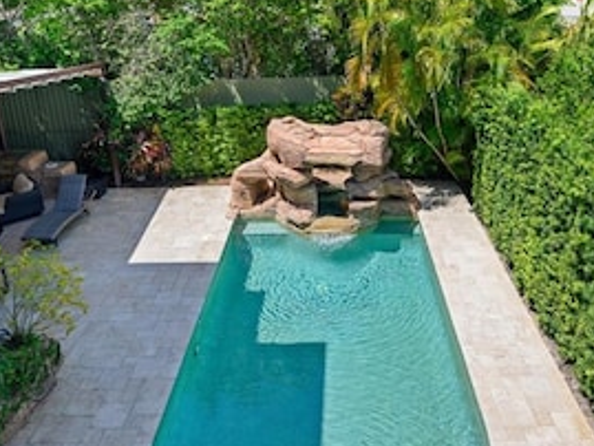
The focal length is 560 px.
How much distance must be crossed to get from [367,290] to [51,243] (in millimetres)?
7806

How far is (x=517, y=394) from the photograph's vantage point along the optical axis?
8.95m

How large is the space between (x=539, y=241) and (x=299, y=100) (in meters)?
10.3

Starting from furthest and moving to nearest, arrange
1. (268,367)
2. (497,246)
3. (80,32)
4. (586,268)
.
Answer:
(80,32) → (497,246) → (268,367) → (586,268)

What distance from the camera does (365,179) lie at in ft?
49.7

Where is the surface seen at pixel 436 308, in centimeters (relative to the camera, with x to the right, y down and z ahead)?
(292, 165, 1173)

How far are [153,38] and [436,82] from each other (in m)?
8.22

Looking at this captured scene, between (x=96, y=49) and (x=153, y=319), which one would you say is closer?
(x=153, y=319)

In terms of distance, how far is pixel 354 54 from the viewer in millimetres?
17250

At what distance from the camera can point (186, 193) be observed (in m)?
17.4

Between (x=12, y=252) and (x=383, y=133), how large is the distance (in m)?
9.66

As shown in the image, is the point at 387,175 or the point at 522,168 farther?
the point at 387,175

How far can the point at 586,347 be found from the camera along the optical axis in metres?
8.53

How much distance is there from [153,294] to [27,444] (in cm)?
402

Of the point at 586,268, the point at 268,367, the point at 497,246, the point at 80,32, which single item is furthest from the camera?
the point at 80,32

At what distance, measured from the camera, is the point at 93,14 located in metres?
16.7

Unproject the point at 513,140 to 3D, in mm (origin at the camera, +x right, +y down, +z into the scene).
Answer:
(4644, -1820, 11577)

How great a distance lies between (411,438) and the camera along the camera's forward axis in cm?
885

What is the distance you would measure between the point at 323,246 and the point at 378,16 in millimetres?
6110

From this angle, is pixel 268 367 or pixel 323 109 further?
pixel 323 109

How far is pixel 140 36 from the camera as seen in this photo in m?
16.5

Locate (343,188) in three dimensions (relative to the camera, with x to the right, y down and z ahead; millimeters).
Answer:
(1311, -1021, 15033)

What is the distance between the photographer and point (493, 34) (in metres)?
14.5
